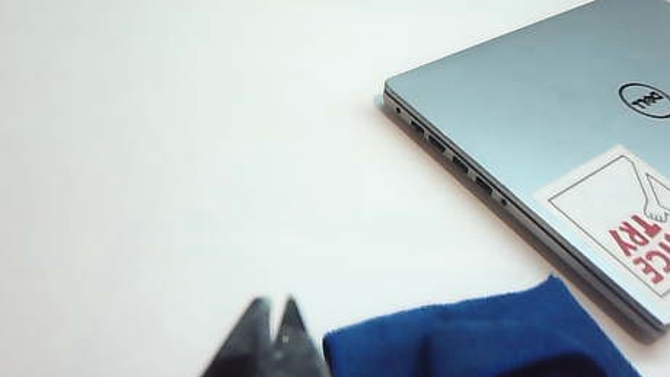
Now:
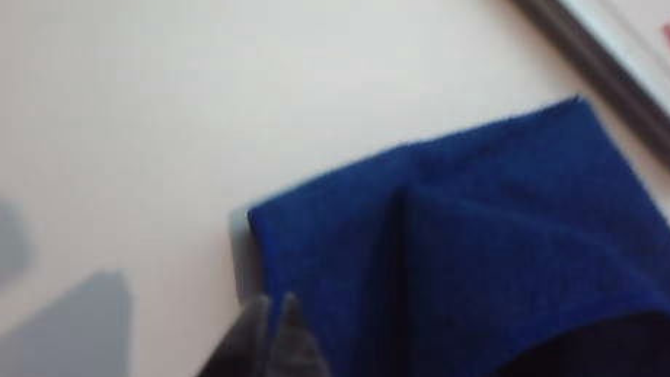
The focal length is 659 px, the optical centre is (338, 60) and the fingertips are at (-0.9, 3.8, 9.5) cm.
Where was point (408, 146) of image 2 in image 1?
[433, 306]
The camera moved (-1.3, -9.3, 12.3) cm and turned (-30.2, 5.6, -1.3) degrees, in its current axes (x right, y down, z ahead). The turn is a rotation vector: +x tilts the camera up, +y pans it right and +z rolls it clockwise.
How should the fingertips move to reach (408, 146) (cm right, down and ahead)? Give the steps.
Match in image 1: (433, 306)
Lens distortion: small
Without the rotation = (433, 306) rotated by (30.2, -5.6, 1.3) degrees = (362, -53)
Parallax in y = -53 - 146 = -199 px
Pixels from centre = -53 - 60 = -113 px
Depth = (focal length * move down - pixels from centre * move ahead) / parallax = (659 * (-9.3) - (-113) * 12.3) / (-199) = (-6128.7 - (-1389.9)) / (-199) = -4738.8 / (-199) = 23.8 cm
Right of the camera = (x - centre x) * depth / focal length = (408 - 338) * 23.8 / 659 = 2.5 cm
Down from the camera = (y - centre y) * depth / focal length = (146 - 60) * 23.8 / 659 = 3.1 cm
Offset = (right, down, depth) - fingertips = (2.5, 3.1, 23.8) - (-0.9, 3.8, 9.5) = (3.4, -0.7, 14.3) cm
Is that point where the fingertips would close? no
